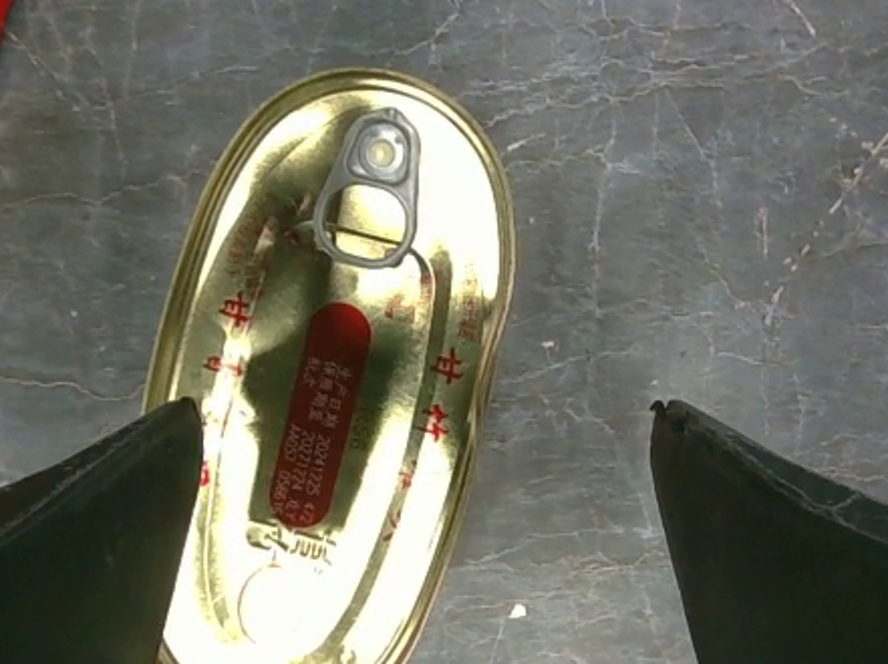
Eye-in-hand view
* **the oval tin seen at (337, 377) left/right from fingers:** Left by 2 cm
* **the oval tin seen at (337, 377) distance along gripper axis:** 2 cm
